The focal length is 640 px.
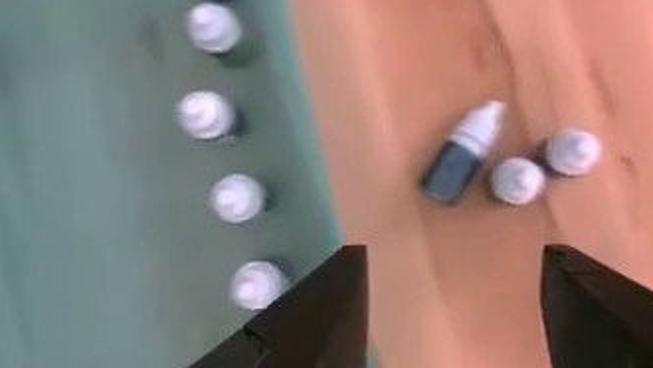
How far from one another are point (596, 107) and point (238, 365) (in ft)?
0.81

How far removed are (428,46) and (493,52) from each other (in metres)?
0.03

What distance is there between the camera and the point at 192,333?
0.28 m

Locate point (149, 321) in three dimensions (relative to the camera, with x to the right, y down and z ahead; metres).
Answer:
(-0.074, 0.058, 0.285)

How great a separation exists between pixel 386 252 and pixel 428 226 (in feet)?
0.07

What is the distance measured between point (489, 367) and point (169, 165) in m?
0.16

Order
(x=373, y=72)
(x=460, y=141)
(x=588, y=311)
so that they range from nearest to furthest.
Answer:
(x=588, y=311) < (x=460, y=141) < (x=373, y=72)

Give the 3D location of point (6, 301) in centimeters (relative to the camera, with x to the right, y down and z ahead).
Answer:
(-13.4, 5.0, 29.2)

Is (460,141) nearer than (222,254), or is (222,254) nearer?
(460,141)

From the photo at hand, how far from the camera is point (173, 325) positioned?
0.933 ft

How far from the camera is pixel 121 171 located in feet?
0.95

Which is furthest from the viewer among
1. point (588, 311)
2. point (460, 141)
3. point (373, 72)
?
point (373, 72)

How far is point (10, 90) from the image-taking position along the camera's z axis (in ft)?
0.98

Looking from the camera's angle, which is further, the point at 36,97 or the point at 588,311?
the point at 36,97

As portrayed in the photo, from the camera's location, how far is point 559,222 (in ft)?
0.89

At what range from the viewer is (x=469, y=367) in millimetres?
271

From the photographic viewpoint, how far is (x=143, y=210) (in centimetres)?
28.8

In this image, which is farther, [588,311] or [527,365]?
[527,365]

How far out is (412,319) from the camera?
0.27 meters

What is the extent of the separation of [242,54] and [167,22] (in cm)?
3.6

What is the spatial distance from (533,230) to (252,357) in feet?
0.73

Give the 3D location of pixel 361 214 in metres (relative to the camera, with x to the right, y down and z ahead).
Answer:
(0.016, 0.013, 0.279)

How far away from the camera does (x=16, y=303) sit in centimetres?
29.2
